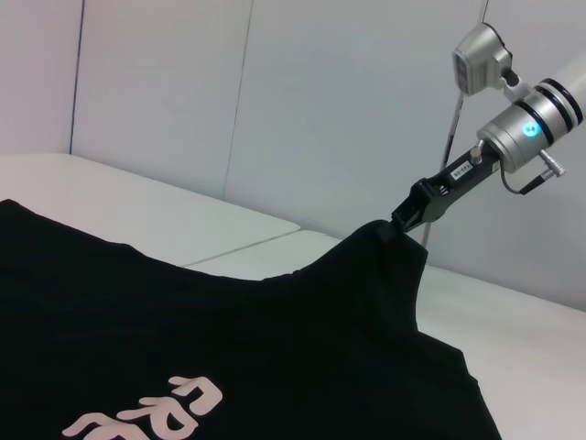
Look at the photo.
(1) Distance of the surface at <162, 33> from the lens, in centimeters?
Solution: 99.6
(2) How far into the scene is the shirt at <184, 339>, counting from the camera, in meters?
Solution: 0.470
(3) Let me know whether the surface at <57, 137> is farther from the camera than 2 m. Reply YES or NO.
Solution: NO
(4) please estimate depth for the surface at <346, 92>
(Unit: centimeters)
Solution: 86.6
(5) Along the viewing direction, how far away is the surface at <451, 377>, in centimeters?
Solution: 48.4
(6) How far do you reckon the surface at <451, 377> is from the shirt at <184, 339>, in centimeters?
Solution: 23.1
